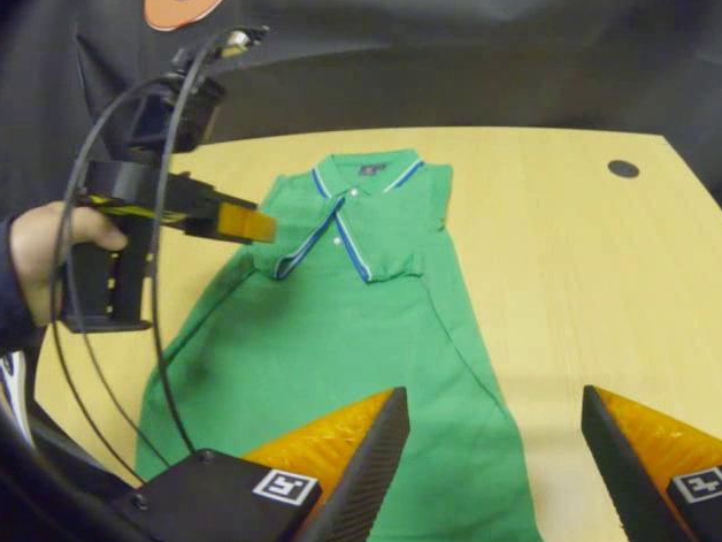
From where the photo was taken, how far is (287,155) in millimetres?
680

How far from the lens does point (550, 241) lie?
395 mm

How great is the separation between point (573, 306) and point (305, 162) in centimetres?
52.1

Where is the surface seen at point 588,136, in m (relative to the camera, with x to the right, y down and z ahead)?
(0.413, -0.291, 0.553)

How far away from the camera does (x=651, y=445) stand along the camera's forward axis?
0.074 metres

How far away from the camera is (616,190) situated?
431mm

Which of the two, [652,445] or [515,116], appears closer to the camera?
[652,445]

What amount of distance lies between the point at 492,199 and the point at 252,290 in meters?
0.345

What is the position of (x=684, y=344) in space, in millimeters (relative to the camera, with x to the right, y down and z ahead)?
(304, 96, 251)

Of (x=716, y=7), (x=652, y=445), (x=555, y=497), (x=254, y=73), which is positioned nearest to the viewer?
(x=652, y=445)

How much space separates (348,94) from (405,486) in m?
0.684

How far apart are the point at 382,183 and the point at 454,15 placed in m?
0.344

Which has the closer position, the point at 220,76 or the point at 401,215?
the point at 401,215

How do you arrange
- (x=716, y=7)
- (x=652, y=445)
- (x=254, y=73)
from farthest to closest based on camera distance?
(x=254, y=73) > (x=716, y=7) > (x=652, y=445)

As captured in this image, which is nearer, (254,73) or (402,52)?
(402,52)

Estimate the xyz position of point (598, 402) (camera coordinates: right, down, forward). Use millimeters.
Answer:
(83, 60, 109)

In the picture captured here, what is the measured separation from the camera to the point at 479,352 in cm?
31.9

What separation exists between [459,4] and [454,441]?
2.196 feet

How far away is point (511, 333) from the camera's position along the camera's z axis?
325mm

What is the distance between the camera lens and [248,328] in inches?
15.81

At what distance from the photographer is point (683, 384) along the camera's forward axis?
226mm

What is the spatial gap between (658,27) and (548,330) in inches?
24.20

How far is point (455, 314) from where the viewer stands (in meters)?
0.354
